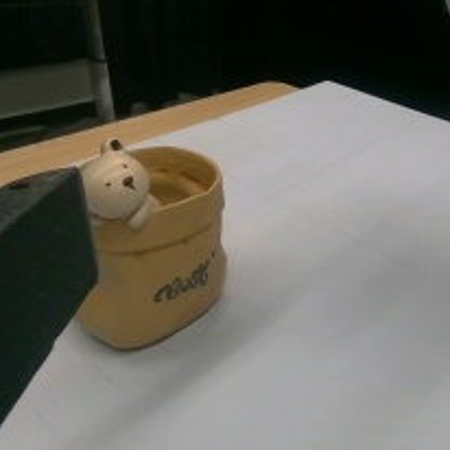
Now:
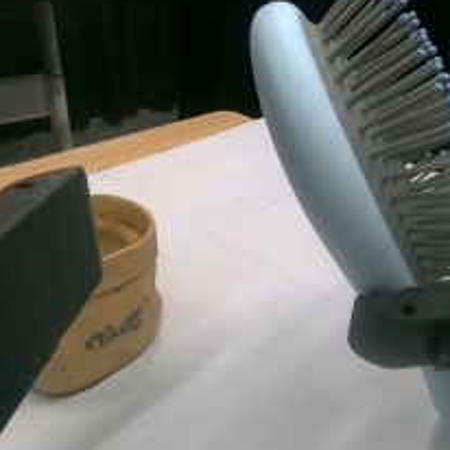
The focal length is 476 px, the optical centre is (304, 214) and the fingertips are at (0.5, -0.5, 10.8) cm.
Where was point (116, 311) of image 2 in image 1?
[184, 263]
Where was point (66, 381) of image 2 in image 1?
[135, 335]
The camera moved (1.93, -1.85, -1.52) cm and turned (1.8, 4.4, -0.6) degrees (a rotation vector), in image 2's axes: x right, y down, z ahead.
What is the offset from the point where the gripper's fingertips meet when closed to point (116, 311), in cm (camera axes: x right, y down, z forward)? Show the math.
Same point in image 1: (184, 263)
Lens distortion: small
Without the rotation = (184, 263) rotated by (-1.8, -4.4, 0.6) degrees = (143, 278)
Parallax in y = 278 - 311 = -33 px
Pixels from centre = 278 - 214 = 64 px
Depth = (focal length · move down - pixels from centre · move ahead) / parallax = (476 · (-1.85) - 64 · (-1.52)) / (-33) = (-880.6 - (-97.28)) / (-33) = -783.32 / (-33) = 23.7 cm
Right of the camera = (x - centre x) · depth / focal length = (116 - 304) · 23.7 / 476 = -9.4 cm
Down from the camera = (y - centre y) · depth / focal length = (311 - 214) · 23.7 / 476 = 4.8 cm
From the fingertips = (right, down, depth) - fingertips = (-9.4, 4.8, 23.7) - (0.5, -0.5, 10.8) = (-9.9, 5.3, 12.9) cm
Is that point where the fingertips would close? no
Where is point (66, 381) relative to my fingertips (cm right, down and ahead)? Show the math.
Same point in image 1: (135, 335)
Lens distortion: small
Without the rotation = (135, 335) rotated by (-1.8, -4.4, 0.6) degrees = (89, 353)
Parallax in y = 353 - 381 = -28 px
Pixels from centre = 353 - 214 = 139 px
Depth = (focal length · move down - pixels from centre · move ahead) / parallax = (476 · (-1.85) - 139 · (-1.52)) / (-28) = (-880.6 - (-211.28)) / (-28) = -669.32 / (-28) = 23.9 cm
Right of the camera ≈ -12.1 cm
Down from the camera ≈ 8.4 cm
From the fingertips = (right, down, depth) - fingertips = (-12.1, 8.4, 23.9) - (0.5, -0.5, 10.8) = (-12.6, 8.9, 13.1) cm
Is that point where the fingertips would close? no
